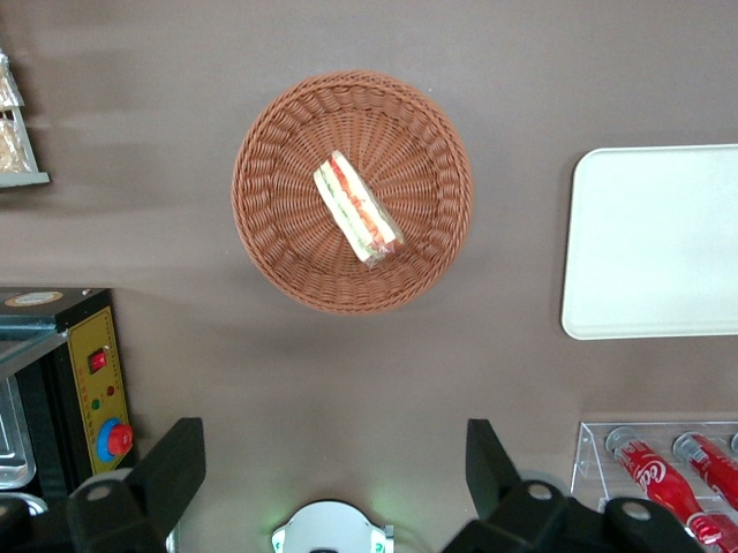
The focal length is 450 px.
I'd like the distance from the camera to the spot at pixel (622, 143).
around 57.7 cm
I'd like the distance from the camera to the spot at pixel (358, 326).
around 64.7 cm
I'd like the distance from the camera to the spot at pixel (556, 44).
around 54.6 cm
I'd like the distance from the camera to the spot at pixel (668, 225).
around 60.4 cm
